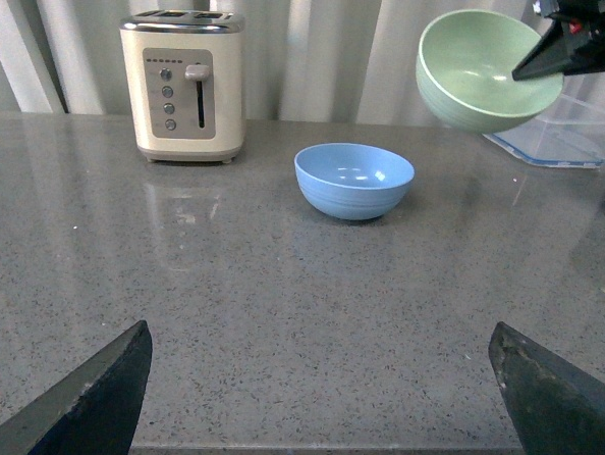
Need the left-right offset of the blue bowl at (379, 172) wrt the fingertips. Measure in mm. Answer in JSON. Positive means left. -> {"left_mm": -115}
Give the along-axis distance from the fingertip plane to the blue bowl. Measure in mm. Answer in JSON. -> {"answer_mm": 400}
